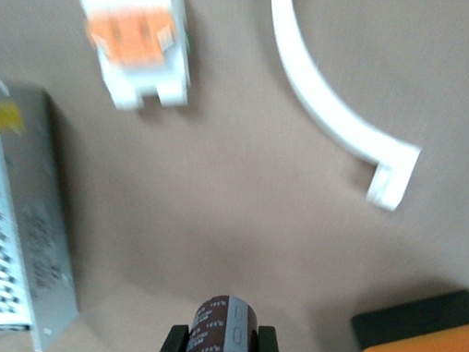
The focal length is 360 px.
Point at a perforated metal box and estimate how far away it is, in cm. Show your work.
Position in the image: (8, 269)
Endpoints: (12, 86), (12, 329)
Apparent size = 329 - 86 = 243 px
True size ≈ 11.2 cm
Depth = focal length · true size / apparent size = 360 · 11.2 / 243 = 16.6 cm
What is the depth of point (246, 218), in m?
0.189
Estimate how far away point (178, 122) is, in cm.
17.8
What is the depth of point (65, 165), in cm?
18.7
